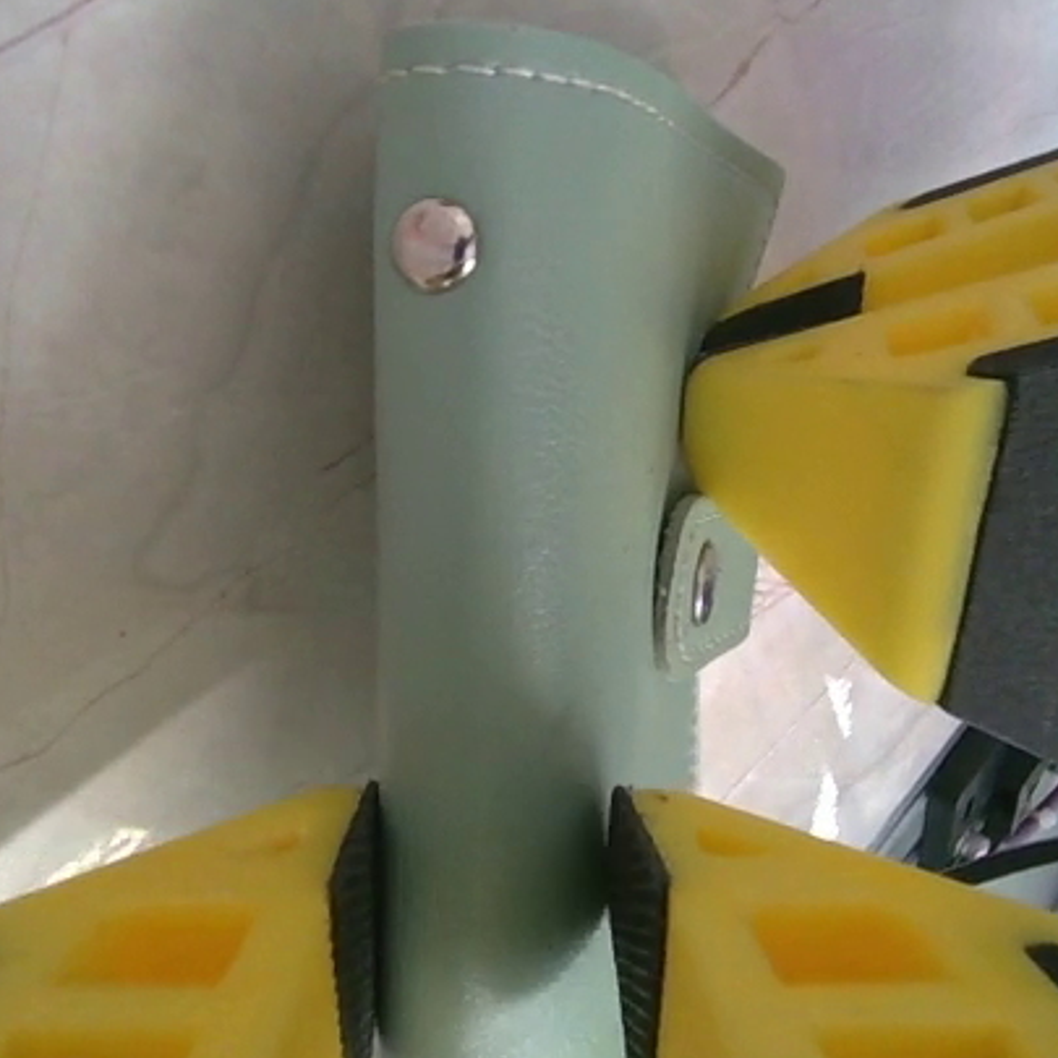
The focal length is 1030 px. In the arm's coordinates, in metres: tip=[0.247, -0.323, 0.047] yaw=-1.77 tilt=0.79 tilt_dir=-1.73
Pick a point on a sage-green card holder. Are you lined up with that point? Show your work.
Sage-green card holder: pixel (518, 529)
Spot straight below the gripper: (500, 840)
Error right in the image ≈ 0.001 m
Error up in the image ≈ 0.033 m
Image right, in the arm's axes = (cos(yaw), sin(yaw)) = (cos(-1.77), sin(-1.77)) = (-0.198, -0.980)
Image up, in the arm's axes = (-sin(yaw), cos(yaw)) = (0.980, -0.198)
Move = error right · image right + error up · image up = 0.001 · (-0.198, -0.980) + 0.033 · (0.980, -0.198) = (0.032, -0.008) m
New position = tip + move = (0.247, -0.323) + (0.032, -0.008) = (0.279, -0.331) m
Distance to move = √(0.032² + (-0.008)²) = 0.033 m
Lined up (within 0.02 m)? 0.033 ≥ 0.02, so no
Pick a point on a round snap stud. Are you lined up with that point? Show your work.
Round snap stud: pixel (434, 241)
Spot straight below the gripper: (500, 840)
Error right in the image ≈ -0.001 m
Error up in the image ≈ 0.054 m
Image right, in the arm's axes = (cos(yaw), sin(yaw)) = (cos(-1.77), sin(-1.77)) = (-0.198, -0.980)
Image up, in the arm's axes = (-sin(yaw), cos(yaw)) = (0.980, -0.198)
Move = error right · image right + error up · image up = -0.001 · (-0.198, -0.980) + 0.054 · (0.980, -0.198) = (0.053, -0.010) m
New position = tip + move = (0.247, -0.323) + (0.053, -0.010) = (0.300, -0.333) m
Distance to move = √(0.053² + (-0.010)²) = 0.054 m
Lined up (within 0.02 m)? 0.054 ≥ 0.02, so no
